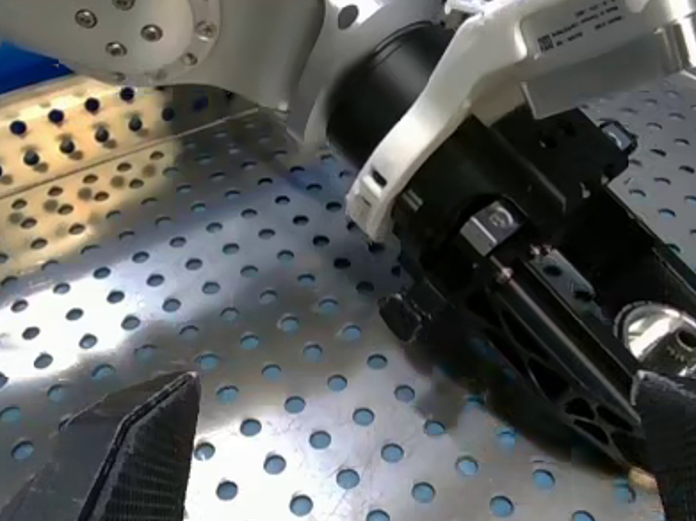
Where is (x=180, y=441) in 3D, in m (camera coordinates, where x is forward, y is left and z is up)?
(0.092, 0.023, -0.025)

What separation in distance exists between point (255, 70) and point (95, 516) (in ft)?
0.524

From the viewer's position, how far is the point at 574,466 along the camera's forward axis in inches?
7.55

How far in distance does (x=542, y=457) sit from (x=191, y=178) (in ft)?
0.578

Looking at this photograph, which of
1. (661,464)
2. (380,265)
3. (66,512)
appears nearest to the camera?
(66,512)

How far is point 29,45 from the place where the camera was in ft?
0.602

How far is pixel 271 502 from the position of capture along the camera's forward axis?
0.606ft

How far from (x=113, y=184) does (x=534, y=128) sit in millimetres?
176

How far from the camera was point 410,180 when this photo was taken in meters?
0.187

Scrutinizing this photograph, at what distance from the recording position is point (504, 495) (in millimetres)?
185

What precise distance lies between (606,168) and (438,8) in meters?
0.067

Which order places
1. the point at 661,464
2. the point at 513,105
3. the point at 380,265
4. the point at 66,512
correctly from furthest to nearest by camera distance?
the point at 380,265 > the point at 513,105 > the point at 661,464 > the point at 66,512

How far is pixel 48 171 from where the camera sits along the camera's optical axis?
0.284 m

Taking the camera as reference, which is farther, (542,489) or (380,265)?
(380,265)

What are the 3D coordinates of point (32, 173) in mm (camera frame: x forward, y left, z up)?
(280, 128, 35)

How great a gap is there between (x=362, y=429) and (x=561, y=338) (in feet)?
0.204

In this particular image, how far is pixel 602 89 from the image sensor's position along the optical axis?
15.5cm

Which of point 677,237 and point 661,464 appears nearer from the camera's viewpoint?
point 661,464

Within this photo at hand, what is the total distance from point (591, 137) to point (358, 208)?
0.066 meters

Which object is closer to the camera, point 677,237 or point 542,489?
point 542,489

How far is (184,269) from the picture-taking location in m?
0.251

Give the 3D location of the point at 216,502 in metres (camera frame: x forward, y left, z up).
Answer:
(0.185, 0.036, -0.067)

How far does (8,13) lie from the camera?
0.575ft
